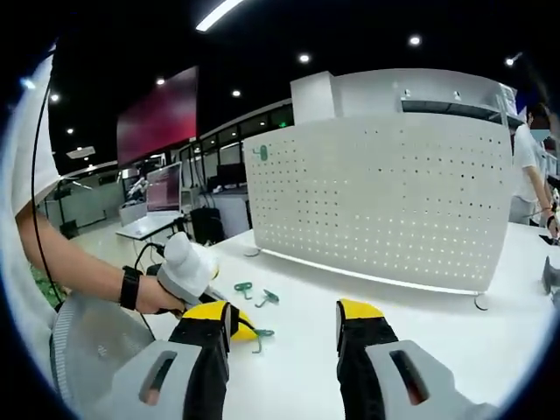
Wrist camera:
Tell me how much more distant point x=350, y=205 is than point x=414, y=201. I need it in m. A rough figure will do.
0.09

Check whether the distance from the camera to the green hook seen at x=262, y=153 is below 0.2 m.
No

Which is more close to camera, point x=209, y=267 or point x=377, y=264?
point x=209, y=267

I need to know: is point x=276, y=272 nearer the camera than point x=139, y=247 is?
Yes

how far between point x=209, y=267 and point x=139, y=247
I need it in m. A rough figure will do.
3.47

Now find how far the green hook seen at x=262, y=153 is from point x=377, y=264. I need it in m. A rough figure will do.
0.42

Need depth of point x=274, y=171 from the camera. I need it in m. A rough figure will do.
0.49

